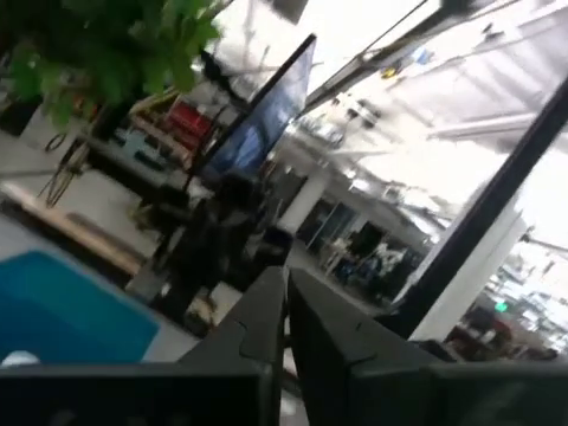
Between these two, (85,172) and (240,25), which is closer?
(85,172)

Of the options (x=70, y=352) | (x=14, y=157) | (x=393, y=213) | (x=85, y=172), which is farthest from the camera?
(x=393, y=213)

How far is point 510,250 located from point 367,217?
1.315 meters

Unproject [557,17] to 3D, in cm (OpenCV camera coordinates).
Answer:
(165.1, -118.7, 246.4)

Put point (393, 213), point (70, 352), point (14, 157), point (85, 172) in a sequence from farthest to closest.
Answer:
point (393, 213), point (14, 157), point (85, 172), point (70, 352)

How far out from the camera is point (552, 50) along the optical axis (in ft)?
8.743

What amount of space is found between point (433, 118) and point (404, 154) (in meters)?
0.425

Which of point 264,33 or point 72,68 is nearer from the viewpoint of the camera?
point 72,68

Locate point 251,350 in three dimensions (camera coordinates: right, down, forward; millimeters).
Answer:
(-5, 22, 61)

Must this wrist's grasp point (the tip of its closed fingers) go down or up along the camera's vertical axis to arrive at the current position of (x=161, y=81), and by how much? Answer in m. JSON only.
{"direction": "up", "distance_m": 0.124}

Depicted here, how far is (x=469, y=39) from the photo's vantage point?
2956 millimetres

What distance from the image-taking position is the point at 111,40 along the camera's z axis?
0.225 m

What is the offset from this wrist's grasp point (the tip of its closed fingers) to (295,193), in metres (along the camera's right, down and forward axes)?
(0.108, -0.229, 4.029)

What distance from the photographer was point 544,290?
3.722m

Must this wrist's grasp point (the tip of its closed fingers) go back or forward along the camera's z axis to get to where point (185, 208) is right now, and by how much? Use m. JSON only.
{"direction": "forward", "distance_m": 0.393}

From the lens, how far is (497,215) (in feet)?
2.172

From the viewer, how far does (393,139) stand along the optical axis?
399.0 centimetres

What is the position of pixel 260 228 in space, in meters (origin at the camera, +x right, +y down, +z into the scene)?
(-0.033, 0.022, 0.520)

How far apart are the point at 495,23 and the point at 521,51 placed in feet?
0.892

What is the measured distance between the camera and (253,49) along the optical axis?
12.503 ft

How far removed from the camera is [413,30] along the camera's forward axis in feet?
9.035

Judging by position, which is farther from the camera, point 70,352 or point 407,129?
point 407,129

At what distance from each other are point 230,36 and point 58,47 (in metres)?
3.970

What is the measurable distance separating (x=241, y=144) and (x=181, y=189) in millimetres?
466

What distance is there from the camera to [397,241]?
4.041 m

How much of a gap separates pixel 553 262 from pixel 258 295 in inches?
172.26

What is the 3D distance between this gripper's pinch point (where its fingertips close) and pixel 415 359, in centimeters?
5.5
